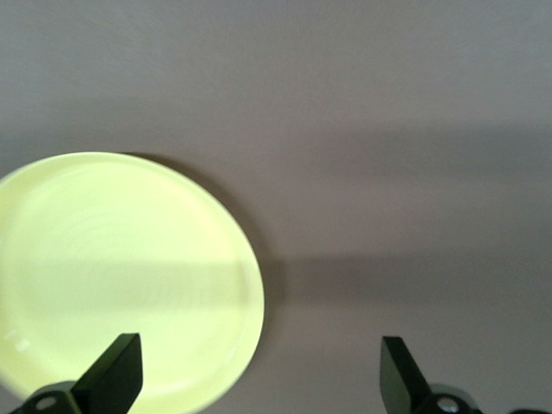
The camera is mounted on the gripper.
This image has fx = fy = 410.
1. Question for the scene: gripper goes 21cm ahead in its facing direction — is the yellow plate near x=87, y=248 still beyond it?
No.
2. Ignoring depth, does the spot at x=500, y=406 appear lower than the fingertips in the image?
Yes.
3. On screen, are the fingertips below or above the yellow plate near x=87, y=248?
Below.
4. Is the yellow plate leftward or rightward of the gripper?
Left.
